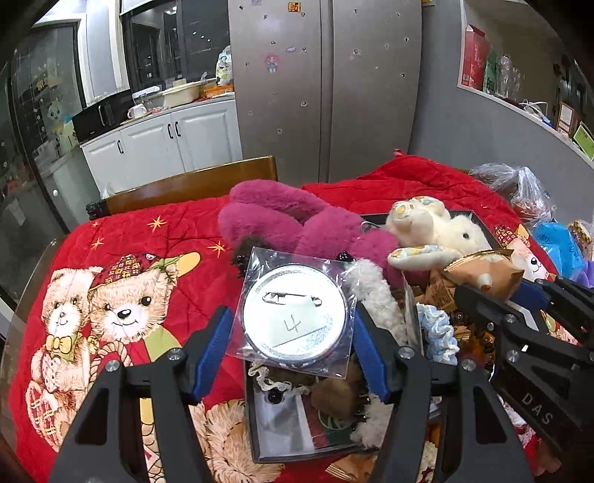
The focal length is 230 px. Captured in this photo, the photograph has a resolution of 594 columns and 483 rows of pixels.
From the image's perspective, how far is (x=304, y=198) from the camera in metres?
0.210

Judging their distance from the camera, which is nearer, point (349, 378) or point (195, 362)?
point (195, 362)

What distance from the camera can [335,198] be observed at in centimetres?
32.8

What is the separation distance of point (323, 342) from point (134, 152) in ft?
5.774

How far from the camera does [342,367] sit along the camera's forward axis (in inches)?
3.76

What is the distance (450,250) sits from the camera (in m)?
0.146

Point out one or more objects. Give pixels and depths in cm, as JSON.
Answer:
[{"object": "box", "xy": [256, 438], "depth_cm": 10.7}, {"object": "badge", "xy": [295, 314], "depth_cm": 10.6}]

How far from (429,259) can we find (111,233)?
425 millimetres

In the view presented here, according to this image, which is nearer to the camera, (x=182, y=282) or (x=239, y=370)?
(x=239, y=370)

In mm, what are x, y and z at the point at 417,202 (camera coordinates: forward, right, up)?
(199, 125, 46)

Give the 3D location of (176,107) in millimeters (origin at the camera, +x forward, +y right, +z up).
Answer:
(1143, -748, 925)

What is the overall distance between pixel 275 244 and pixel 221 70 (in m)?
1.535

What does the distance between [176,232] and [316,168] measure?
982 mm

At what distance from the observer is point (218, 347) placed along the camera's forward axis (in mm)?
85

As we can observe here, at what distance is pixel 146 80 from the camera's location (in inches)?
48.07

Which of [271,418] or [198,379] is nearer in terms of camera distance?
[198,379]

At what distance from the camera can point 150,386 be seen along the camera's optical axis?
0.187 feet

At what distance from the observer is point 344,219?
7.52 inches
